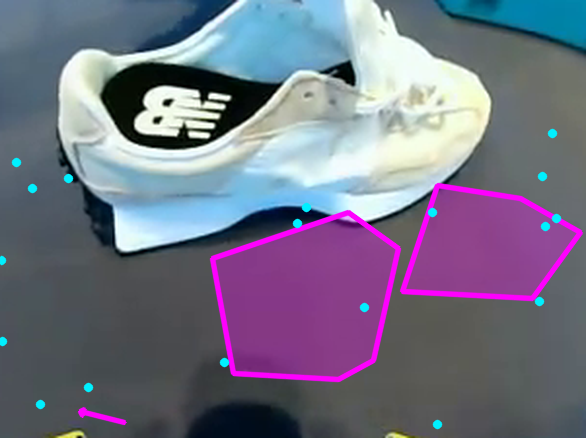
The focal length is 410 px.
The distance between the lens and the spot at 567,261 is 28.8 cm.
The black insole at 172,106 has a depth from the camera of 21.7 cm.
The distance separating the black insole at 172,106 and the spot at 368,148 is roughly 11.2 cm.
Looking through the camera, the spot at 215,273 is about 25.0 cm away.
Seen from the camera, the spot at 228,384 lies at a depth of 22.2 cm.
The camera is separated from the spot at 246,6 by 20.7 cm.
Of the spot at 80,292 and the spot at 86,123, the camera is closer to the spot at 86,123.
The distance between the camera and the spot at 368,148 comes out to 23.1 cm.
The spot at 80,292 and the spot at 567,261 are 37.3 cm apart.
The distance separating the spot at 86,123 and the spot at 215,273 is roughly 12.3 cm.
